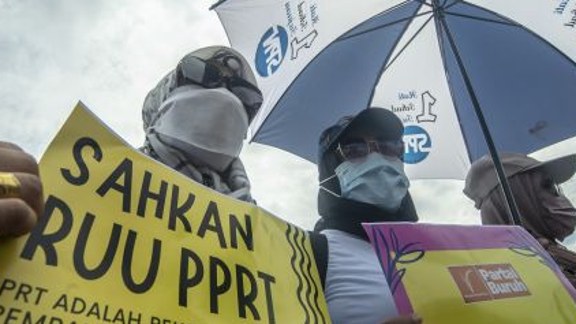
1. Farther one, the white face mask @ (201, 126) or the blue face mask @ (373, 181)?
The blue face mask.
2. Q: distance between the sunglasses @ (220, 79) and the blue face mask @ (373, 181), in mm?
Just about 314 millimetres.
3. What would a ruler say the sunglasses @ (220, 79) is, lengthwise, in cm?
Looks like 14.6 centimetres.
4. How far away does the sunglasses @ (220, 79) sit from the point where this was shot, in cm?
I'd estimate 73.9 centimetres.
